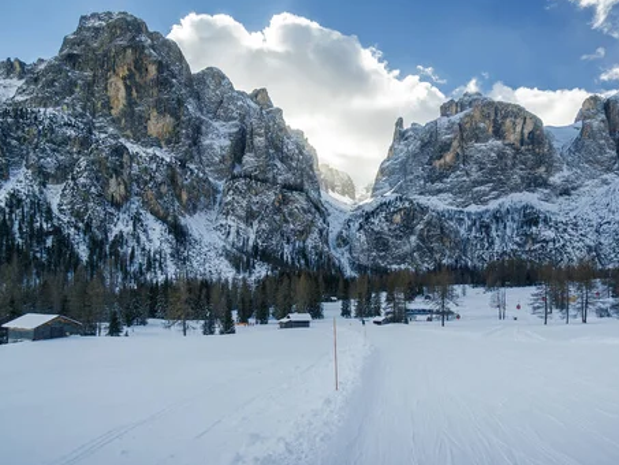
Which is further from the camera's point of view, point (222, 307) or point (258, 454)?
point (222, 307)

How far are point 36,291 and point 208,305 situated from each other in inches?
1357

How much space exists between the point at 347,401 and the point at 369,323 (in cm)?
6514

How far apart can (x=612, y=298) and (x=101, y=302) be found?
10162 cm

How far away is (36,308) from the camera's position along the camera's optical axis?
74.2 meters

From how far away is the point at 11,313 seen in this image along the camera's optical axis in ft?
209

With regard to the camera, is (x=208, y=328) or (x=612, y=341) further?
(x=208, y=328)

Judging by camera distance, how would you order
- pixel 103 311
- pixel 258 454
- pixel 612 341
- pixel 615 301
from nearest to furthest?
pixel 258 454
pixel 612 341
pixel 615 301
pixel 103 311

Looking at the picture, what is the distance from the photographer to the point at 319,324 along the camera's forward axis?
258 feet

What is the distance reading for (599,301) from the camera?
228 ft

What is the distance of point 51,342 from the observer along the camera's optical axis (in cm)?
5003

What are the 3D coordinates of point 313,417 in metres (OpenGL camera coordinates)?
(0.17, -6.45, -13.13)

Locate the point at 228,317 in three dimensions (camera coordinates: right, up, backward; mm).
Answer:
(-12880, -13878, -62615)

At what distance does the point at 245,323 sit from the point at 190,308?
11.9 m

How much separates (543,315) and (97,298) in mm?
82284

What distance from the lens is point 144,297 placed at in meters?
83.0

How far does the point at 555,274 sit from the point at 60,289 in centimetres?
9877

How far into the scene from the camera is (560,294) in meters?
59.4

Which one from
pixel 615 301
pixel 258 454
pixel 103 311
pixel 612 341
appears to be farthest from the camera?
pixel 103 311

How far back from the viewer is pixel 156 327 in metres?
75.9

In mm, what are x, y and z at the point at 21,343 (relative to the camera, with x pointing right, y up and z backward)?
(-34328, -13395, -48635)

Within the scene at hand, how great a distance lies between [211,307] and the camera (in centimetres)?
7019
